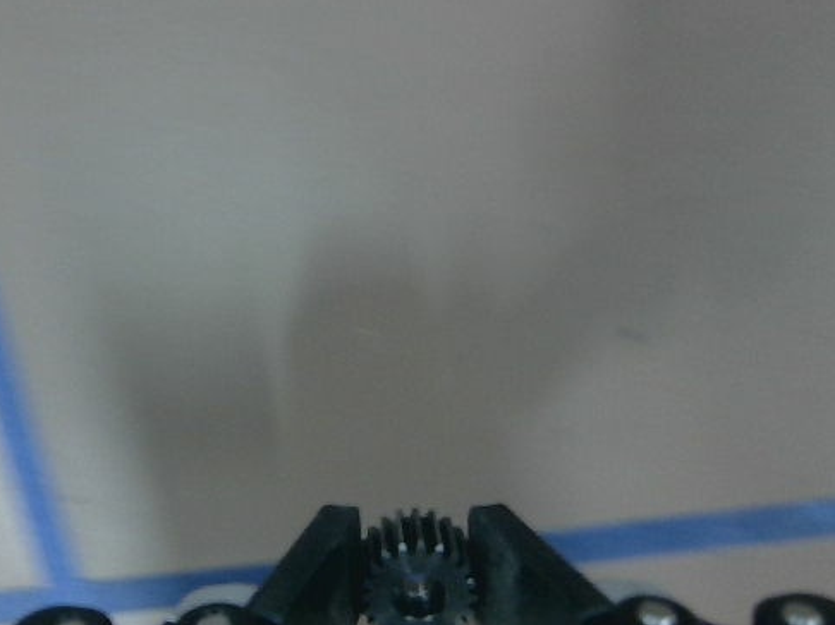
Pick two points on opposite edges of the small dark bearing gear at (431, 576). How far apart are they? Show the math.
True size ≈ 1.8 cm
Edge pixels: (368, 576), (471, 576)
Size in the image = 471 - 368 = 103 px
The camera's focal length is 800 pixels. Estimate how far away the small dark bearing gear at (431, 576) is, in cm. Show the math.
Depth = focal length · true size / size in the image = 800 · 1.8 / 103 = 14.0 cm
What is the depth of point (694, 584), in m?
0.205
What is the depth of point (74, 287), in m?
0.193
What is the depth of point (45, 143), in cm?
18.5
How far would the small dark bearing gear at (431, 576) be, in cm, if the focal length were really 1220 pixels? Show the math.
Depth = focal length · true size / size in the image = 1220 · 1.8 / 103 = 21.3 cm
